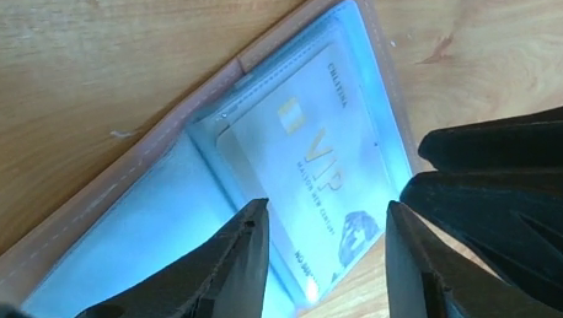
(1) What's nearer the camera in this picture, the surface at (149, 16) or the surface at (291, 57)?
Solution: Closer: the surface at (149, 16)
(2) Need depth of the surface at (443, 157) from the camera. (in cm)
Solution: 19.0 centimeters from the camera.
(3) Am I right that the surface at (225, 136) is closer to the camera than the surface at (468, 287), or not?
Solution: no
(4) The surface at (49, 264) is how far from the camera (cm)?
Solution: Estimated at 14.4 centimeters.
(5) Distance of the surface at (5, 166) from the lens (cm)?
Solution: The surface at (5, 166) sits about 13.2 centimeters away.
(6) I'd like to know the distance between the surface at (49, 264) and the surface at (149, 16). (in cm)
Solution: I get 7.0 centimeters.
